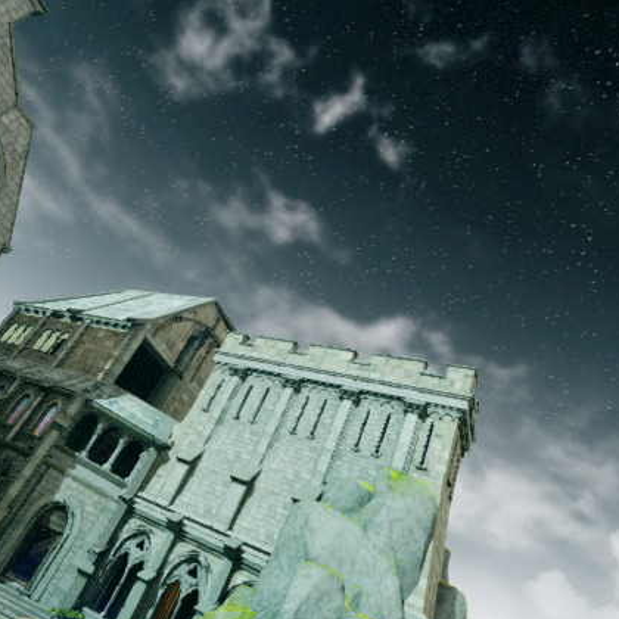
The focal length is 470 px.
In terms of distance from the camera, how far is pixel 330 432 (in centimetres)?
2205

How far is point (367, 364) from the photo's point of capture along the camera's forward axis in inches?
950

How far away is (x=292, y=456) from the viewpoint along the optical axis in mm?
21916

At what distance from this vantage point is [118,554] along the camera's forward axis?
2068 centimetres

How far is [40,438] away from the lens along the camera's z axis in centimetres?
2171

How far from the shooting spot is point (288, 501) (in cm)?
2029

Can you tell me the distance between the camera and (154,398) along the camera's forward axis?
28405 millimetres

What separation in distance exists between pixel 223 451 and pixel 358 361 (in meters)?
8.20

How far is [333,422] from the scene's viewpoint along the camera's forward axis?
22.5 meters

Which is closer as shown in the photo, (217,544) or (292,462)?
(217,544)

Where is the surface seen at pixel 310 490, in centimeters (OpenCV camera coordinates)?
(-6, 783, 2016)

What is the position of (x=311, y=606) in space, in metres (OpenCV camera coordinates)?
(0.01, 9.47, 14.72)

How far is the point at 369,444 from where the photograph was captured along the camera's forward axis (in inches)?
845

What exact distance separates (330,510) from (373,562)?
2286mm

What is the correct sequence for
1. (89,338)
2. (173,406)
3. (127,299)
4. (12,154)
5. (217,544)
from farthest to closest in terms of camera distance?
1. (127,299)
2. (173,406)
3. (89,338)
4. (12,154)
5. (217,544)

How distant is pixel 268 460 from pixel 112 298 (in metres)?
20.1

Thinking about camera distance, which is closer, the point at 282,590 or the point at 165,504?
the point at 282,590

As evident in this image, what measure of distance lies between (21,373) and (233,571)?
16.8 metres

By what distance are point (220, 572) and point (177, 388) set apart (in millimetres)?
13880

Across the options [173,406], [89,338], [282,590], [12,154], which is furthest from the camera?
[173,406]

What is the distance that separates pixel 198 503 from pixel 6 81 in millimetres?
23671

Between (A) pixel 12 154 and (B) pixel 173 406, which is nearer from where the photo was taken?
(A) pixel 12 154

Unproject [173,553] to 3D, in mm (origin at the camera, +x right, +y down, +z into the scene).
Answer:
(-6076, 10845, 19838)
